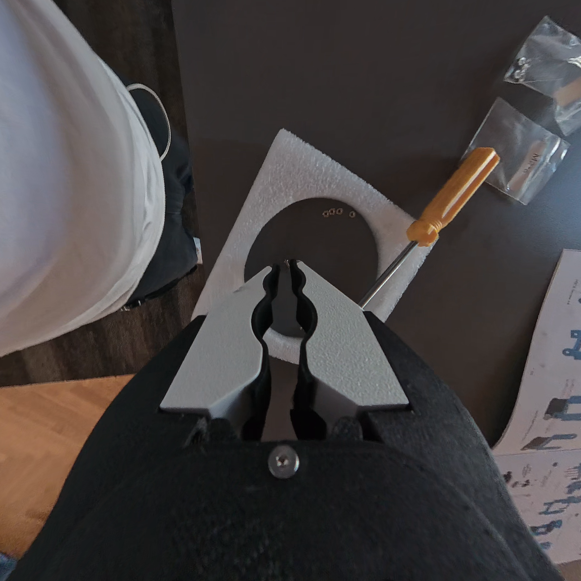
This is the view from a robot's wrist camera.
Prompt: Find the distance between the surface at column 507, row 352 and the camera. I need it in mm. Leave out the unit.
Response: 218

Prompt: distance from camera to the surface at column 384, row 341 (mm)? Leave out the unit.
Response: 84

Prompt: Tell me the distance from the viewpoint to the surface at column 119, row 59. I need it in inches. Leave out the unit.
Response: 36.3

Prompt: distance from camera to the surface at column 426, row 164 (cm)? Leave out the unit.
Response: 15.8

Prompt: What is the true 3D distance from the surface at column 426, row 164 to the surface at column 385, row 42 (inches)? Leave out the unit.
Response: 2.7

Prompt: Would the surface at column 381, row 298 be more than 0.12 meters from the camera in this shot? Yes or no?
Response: Yes.

